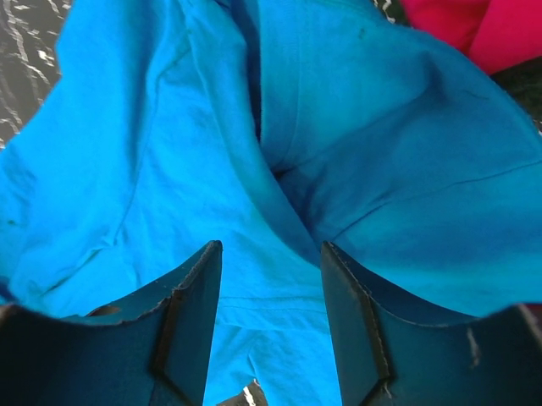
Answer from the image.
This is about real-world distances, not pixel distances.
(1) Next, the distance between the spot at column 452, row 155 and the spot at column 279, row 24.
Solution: 9.1 centimetres
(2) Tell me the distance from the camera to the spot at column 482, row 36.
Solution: 11.1 centimetres
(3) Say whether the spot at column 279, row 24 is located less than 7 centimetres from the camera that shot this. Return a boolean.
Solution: false
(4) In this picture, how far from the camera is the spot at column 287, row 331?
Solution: 20.0 centimetres
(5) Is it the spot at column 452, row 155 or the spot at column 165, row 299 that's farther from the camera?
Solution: the spot at column 452, row 155
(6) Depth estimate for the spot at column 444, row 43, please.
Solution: 12.0 centimetres
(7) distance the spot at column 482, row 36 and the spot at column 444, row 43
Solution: 1.2 centimetres
